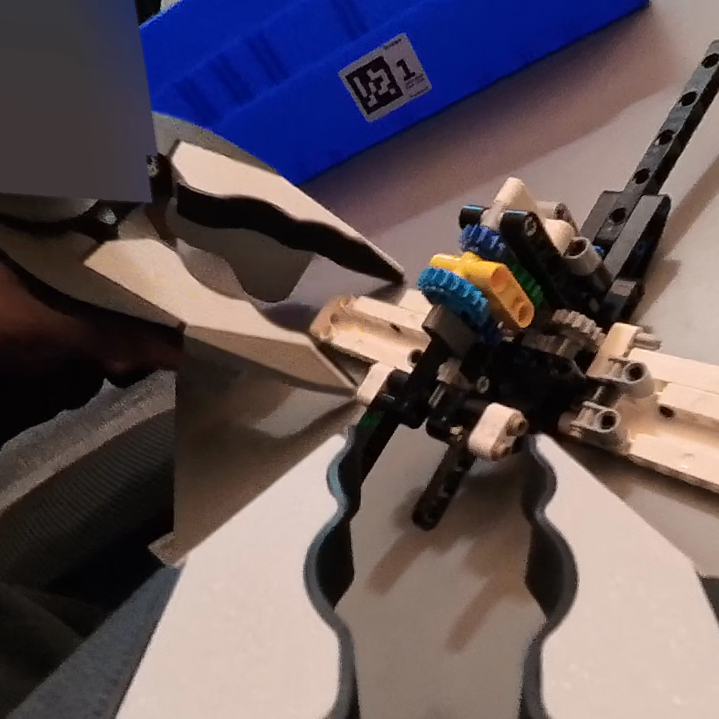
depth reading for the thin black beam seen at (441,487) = 168 millimeters
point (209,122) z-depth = 397 millimeters
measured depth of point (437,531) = 197 millimeters
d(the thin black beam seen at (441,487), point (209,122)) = 293 millimeters
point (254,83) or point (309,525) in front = point (309,525)
